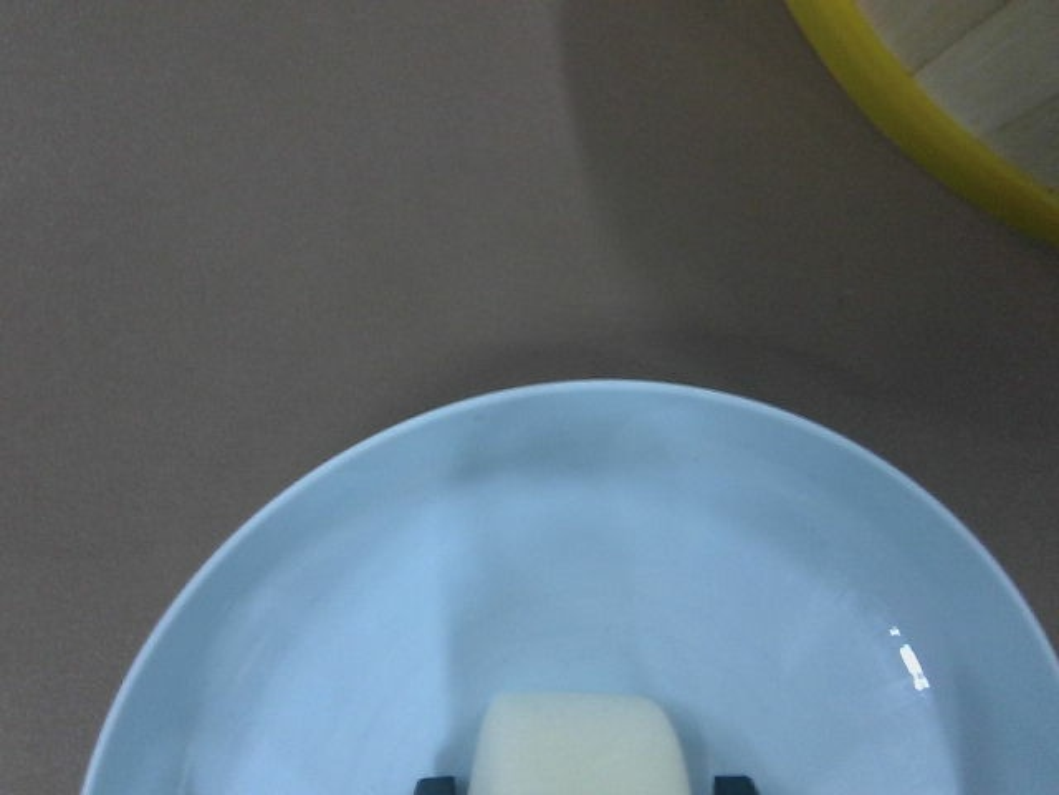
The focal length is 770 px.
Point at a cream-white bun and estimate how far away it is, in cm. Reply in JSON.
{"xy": [579, 747], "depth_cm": 13.2}
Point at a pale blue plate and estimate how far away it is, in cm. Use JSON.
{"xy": [579, 499], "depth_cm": 15.0}
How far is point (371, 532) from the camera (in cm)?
14.5
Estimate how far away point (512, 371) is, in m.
0.155
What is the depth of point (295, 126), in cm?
15.4
